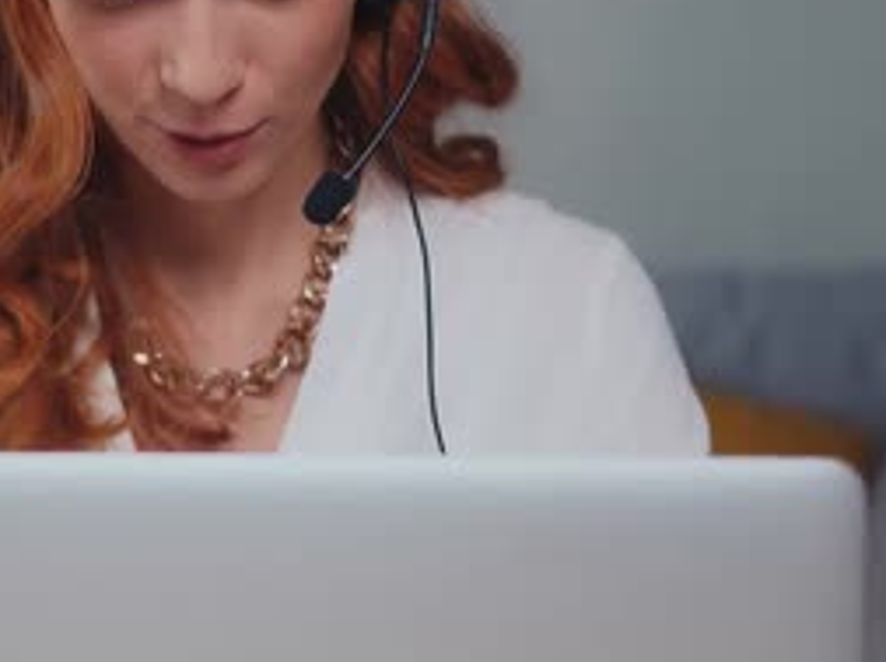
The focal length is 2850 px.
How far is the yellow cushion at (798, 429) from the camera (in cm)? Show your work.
Opposite edges: (708, 421), (875, 448)
Physical size ≈ 15.1 cm
Size in pixels = √((875 - 708)² + (448 - 421)²) = 169 px
Depth = focal length · physical size / size in pixels = 2850 · 15.1 / 169 = 254.6 cm
